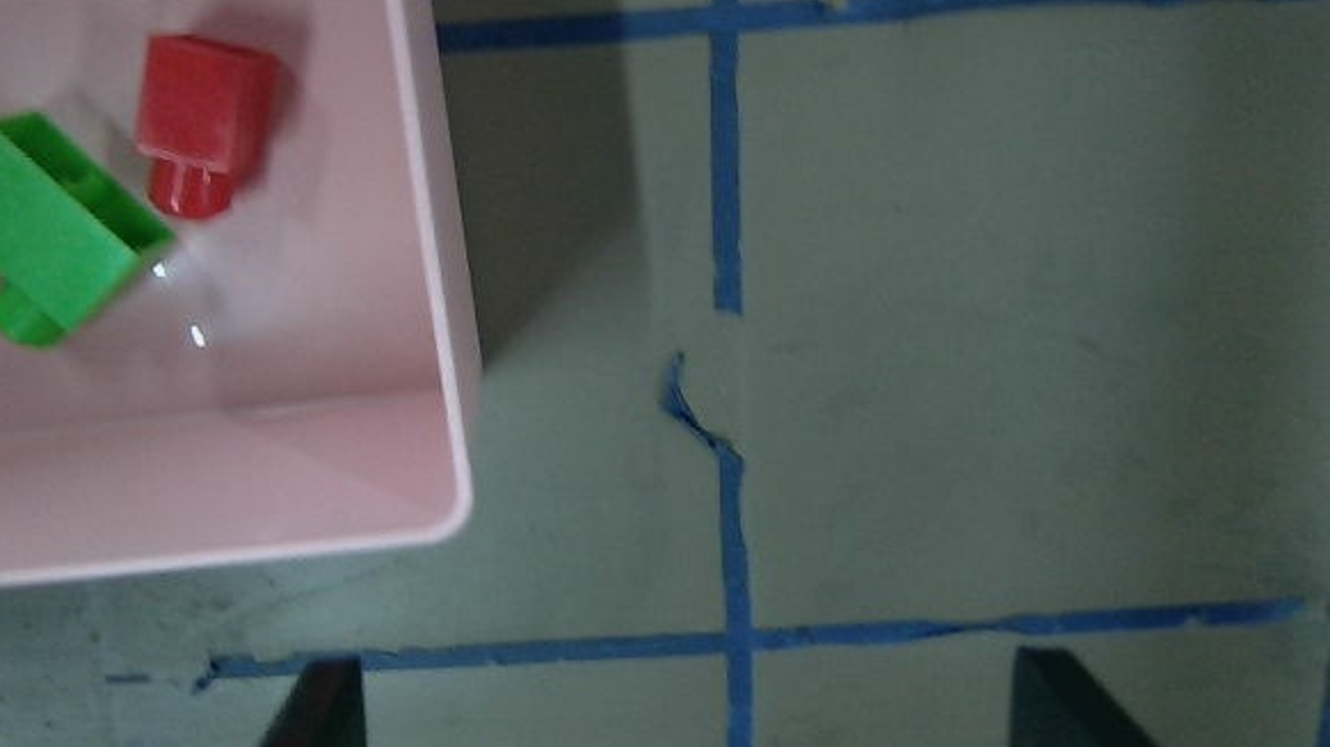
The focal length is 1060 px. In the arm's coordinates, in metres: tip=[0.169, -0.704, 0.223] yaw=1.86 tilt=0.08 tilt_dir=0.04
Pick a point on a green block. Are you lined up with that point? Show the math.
Green block: at (21, 209)
Spot straight below the gripper: (651, 348)
Offset right in the picture ~ -0.200 m
Offset up in the picture ~ 0.058 m
Picture right, in the arm's axes = (cos(yaw), sin(yaw)) = (cos(1.86), sin(1.86)) = (-0.285, 0.958)
Picture up, in the arm's axes = (-sin(yaw), cos(yaw)) = (-0.958, -0.285)
Move = offset right * picture right + offset up * picture up = -0.200 * (-0.285, 0.958) + 0.058 * (-0.958, -0.285) = (0.001, -0.208) m
Target = tip + move = (0.169, -0.704) + (0.001, -0.208) = (0.170, -0.912) m
Length of the move = sqrt(0.001**2 + (-0.208)**2) = 0.208 m
Lined up (within 0.02 m)? 0.208 >= 0.02, so no
